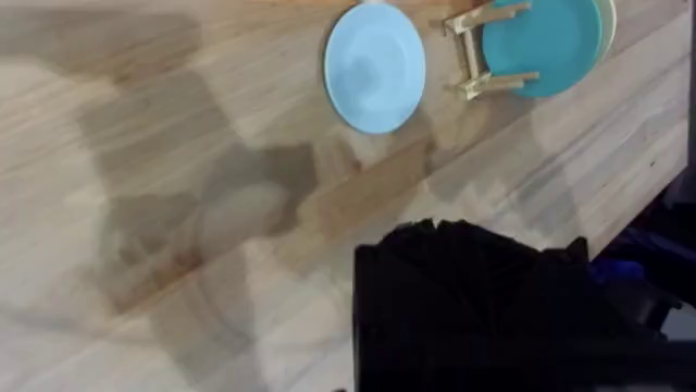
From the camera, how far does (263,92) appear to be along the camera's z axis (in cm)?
32.4

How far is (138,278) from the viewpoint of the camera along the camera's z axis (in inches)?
11.68

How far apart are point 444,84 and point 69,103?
33.8 cm

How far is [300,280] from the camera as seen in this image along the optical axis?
0.373 m

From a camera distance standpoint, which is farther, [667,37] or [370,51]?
[667,37]

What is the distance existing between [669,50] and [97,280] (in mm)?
904

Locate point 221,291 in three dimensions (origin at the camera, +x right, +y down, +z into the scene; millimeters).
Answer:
(-104, 77, 333)

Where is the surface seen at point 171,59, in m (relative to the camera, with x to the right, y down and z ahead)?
(-0.125, -0.101, 0.284)

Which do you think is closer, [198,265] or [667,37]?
[198,265]

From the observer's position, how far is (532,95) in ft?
1.373

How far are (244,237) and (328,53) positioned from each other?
173 mm

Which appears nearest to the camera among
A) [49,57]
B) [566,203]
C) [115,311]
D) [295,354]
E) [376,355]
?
[376,355]

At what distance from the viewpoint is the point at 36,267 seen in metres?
0.262

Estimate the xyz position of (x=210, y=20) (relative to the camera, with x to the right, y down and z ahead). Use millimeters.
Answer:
(-100, -133, 293)

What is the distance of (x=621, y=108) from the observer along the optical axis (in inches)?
25.17

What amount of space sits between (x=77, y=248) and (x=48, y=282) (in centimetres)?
2.8

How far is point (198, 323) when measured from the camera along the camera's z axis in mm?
327

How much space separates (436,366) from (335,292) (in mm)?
290

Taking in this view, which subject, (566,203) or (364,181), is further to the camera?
(566,203)

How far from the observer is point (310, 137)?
35.3 centimetres

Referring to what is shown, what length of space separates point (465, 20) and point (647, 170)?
561 mm

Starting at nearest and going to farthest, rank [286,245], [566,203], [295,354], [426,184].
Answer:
[286,245] < [295,354] < [426,184] < [566,203]

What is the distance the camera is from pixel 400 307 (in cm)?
13.5
